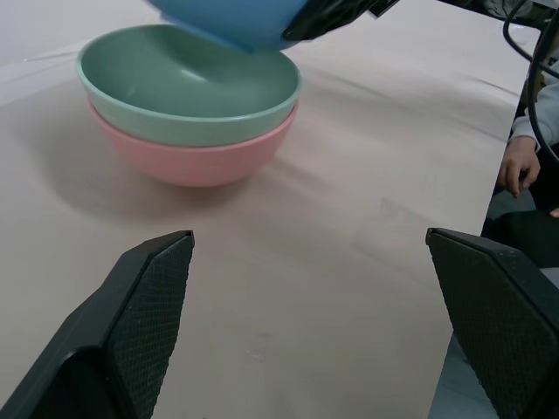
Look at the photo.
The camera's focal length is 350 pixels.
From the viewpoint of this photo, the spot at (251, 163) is 22 cm away.
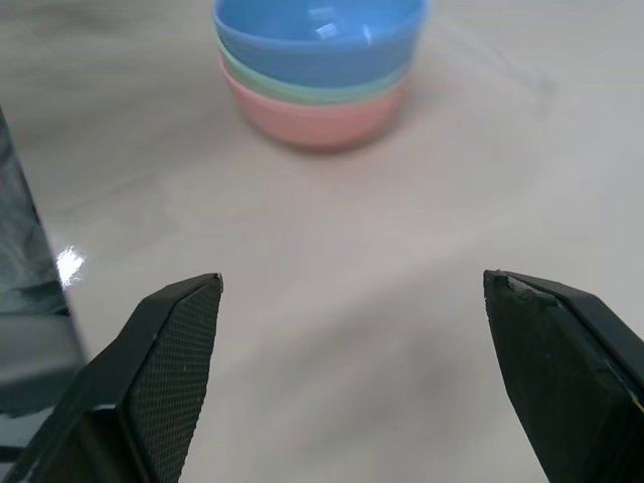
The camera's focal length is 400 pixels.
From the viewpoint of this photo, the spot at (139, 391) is 6 cm away.
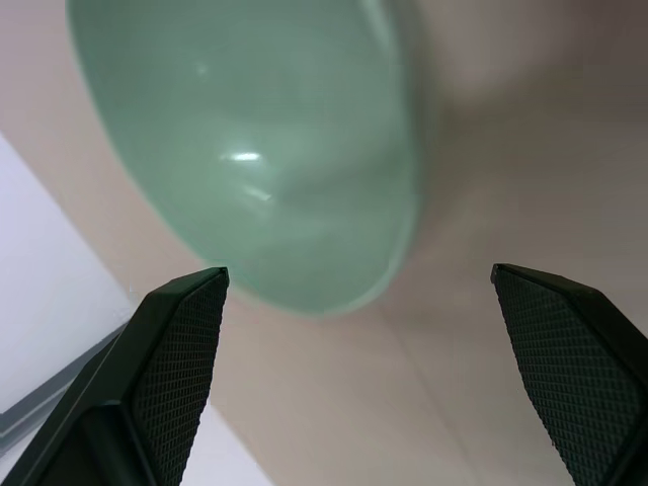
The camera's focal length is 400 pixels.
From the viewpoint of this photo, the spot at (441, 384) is 21 cm away.
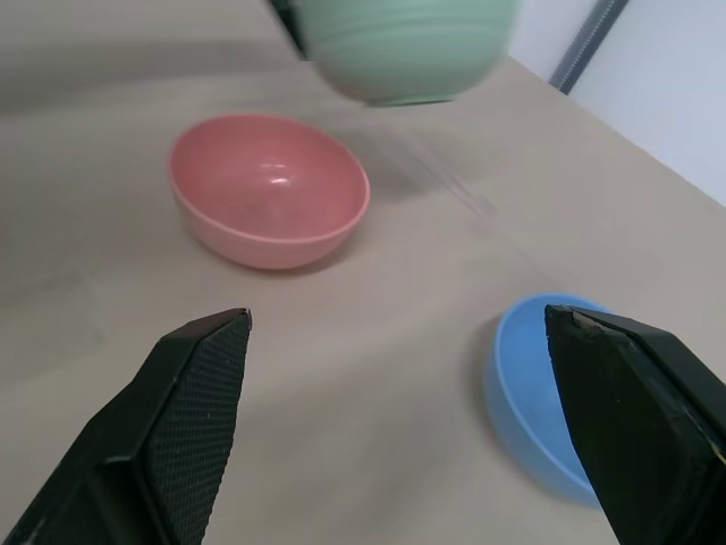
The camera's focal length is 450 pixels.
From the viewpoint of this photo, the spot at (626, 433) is 7 cm away.
